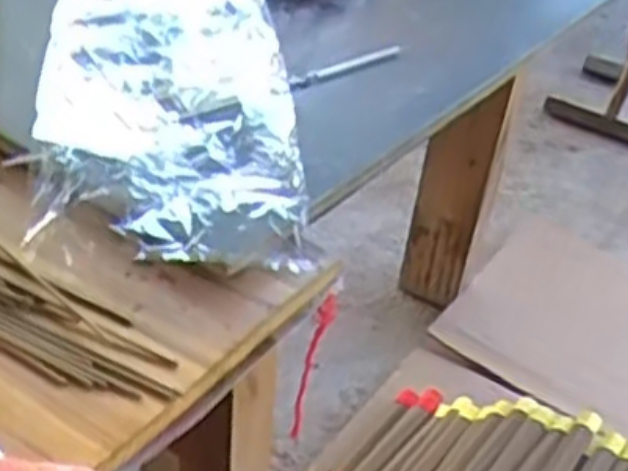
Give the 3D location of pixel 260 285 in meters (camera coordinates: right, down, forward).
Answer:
(-0.032, 0.030, 0.586)

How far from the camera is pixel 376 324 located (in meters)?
1.21

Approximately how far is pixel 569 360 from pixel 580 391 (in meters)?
0.04

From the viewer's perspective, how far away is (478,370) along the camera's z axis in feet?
3.73

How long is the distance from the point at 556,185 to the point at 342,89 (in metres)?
0.85

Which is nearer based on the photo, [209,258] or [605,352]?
[209,258]

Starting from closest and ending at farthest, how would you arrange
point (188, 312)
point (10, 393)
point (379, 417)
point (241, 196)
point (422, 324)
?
1. point (10, 393)
2. point (188, 312)
3. point (241, 196)
4. point (379, 417)
5. point (422, 324)

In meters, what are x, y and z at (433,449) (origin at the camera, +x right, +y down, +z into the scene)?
(0.119, 0.215, 0.990)

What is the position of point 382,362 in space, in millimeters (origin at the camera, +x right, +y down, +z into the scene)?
(79, 145, 1135)

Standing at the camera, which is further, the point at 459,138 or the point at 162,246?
the point at 459,138

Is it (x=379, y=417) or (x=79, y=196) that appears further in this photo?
(x=379, y=417)

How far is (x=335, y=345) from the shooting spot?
115.0cm

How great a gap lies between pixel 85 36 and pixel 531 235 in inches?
31.94

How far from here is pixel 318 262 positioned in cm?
61.0

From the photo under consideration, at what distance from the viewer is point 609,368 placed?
1135mm

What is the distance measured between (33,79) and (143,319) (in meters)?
0.22

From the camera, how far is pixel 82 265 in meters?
0.58

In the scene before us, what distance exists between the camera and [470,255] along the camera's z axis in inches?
48.70

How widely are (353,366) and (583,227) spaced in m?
0.46

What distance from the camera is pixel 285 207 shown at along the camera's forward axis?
614 mm

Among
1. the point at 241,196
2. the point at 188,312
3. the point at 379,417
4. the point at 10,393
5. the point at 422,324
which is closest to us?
the point at 10,393

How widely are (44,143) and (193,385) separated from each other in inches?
7.65

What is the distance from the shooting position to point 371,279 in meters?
1.31
